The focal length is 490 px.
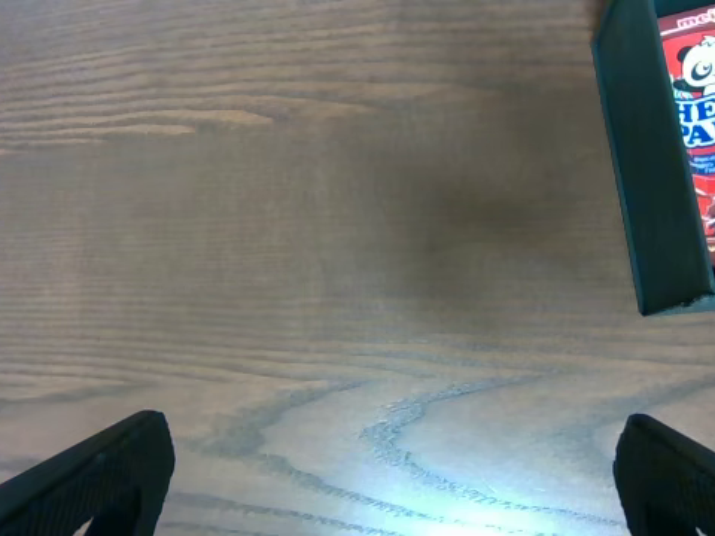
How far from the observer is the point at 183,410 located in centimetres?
32.1

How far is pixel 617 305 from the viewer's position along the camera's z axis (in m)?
0.272

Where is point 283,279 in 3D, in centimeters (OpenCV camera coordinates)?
(-4.8, 0.7, 32.3)

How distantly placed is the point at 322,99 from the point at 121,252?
0.180 metres

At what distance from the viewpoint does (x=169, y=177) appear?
0.358 metres

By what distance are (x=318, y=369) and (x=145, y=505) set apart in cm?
21.2

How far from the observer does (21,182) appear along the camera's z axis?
15.25 inches

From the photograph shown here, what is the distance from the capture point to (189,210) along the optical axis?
0.349m

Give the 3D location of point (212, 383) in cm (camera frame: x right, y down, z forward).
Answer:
(-9.3, 7.5, 32.0)

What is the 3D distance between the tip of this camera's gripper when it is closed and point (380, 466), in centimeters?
20.8

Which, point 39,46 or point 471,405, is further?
point 39,46

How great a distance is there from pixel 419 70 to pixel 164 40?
8.01 inches

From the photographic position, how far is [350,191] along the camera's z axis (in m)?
0.324

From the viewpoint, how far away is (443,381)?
0.287 metres

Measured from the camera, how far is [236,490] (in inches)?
11.91

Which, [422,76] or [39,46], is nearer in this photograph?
[422,76]

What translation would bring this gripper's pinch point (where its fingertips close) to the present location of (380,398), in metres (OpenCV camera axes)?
(0.009, 0.045, 0.198)

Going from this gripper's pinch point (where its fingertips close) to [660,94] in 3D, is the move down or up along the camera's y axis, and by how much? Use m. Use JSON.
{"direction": "up", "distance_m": 0.116}

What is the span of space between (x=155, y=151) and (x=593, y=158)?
11.99 inches

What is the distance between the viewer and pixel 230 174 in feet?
1.139

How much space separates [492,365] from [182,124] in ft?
0.911

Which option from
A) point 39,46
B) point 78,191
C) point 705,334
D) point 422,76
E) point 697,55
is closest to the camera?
point 697,55

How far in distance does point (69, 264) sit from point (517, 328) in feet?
1.039

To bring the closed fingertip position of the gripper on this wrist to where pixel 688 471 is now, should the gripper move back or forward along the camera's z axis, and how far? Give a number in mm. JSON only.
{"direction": "back", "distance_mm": 26}

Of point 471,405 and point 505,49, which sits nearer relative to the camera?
point 471,405

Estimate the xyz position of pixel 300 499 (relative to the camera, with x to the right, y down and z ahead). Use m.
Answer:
(-0.034, 0.139, 0.293)

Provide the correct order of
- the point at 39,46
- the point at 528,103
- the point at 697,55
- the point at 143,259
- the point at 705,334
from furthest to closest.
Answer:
the point at 39,46 > the point at 143,259 > the point at 528,103 > the point at 705,334 > the point at 697,55
